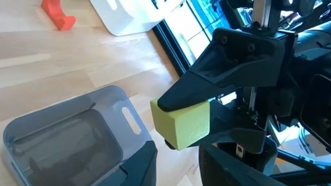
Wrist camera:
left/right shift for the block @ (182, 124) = Right by 0.4 in.
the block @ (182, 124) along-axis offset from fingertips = 1.6 in.
